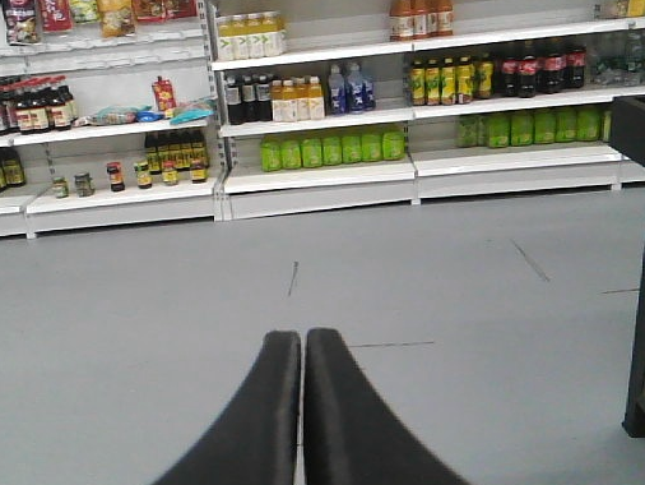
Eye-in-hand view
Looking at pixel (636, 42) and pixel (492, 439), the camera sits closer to pixel (492, 439).
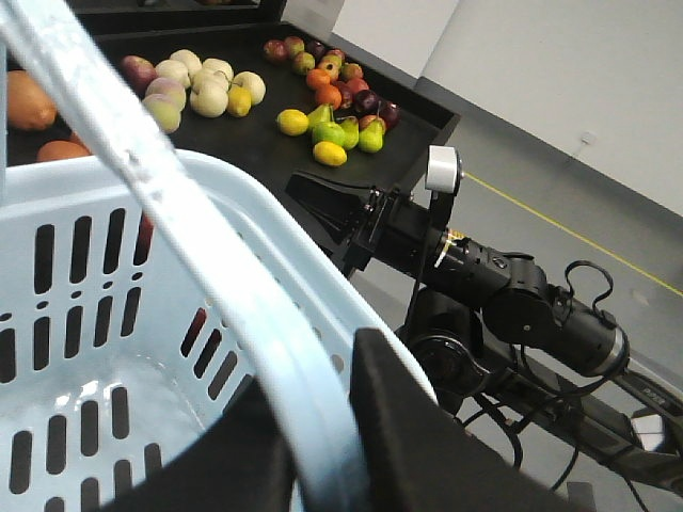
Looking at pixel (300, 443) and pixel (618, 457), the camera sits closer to pixel (300, 443).
